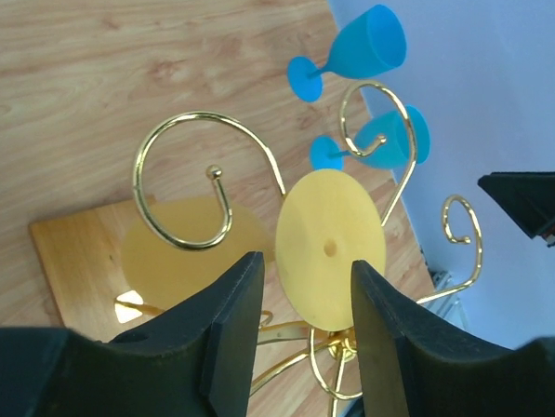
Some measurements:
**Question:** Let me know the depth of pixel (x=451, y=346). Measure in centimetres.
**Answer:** Maybe 6.6 cm.

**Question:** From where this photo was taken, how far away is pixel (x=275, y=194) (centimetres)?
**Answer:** 58.0 cm.

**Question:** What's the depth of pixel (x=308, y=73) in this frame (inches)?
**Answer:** It's roughly 25.3 in from the lens.

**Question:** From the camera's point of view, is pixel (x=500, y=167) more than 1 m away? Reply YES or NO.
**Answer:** NO

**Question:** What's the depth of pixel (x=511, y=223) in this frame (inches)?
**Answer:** Depth: 28.0 in.

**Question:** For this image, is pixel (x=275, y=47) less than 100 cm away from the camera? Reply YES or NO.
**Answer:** YES

